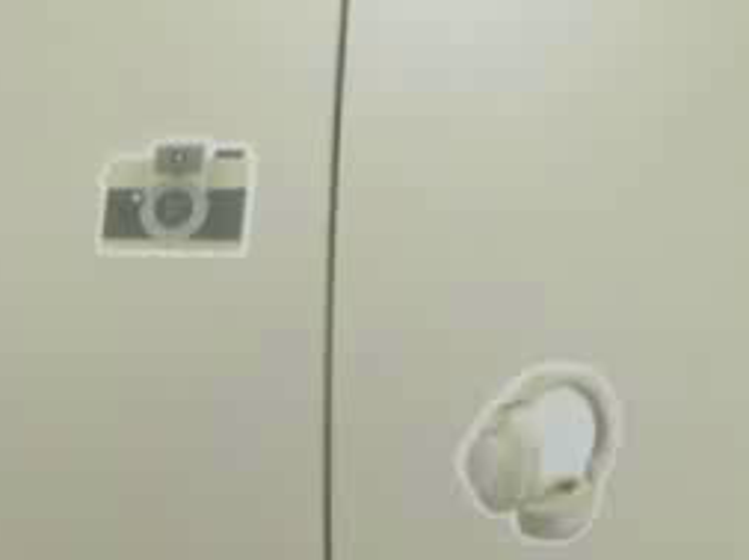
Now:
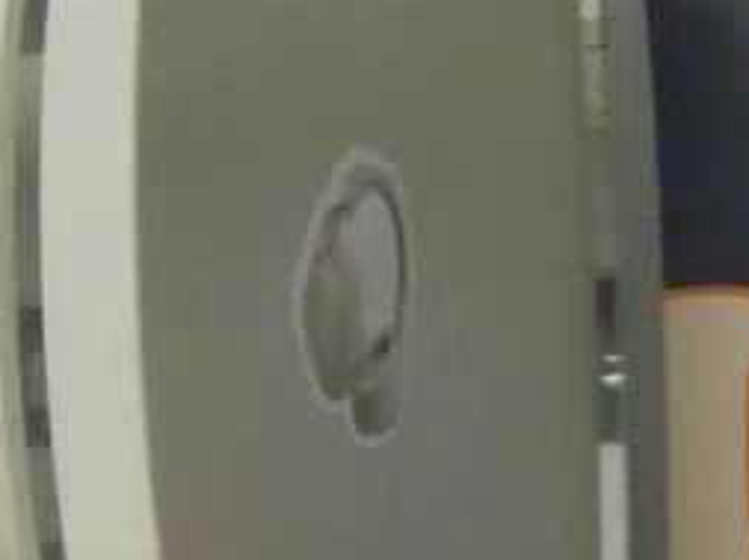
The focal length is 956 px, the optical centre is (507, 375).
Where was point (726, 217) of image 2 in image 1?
out of view
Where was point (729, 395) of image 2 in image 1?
out of view
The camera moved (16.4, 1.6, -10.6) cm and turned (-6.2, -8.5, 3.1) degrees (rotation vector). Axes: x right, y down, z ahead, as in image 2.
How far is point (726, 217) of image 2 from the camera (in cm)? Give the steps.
Same point in image 1: out of view, so can't triangulate
Estimated depth ≈ 56.7 cm
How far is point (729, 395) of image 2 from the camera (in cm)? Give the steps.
Same point in image 1: out of view, so can't triangulate
Estimated depth ≈ 57.4 cm
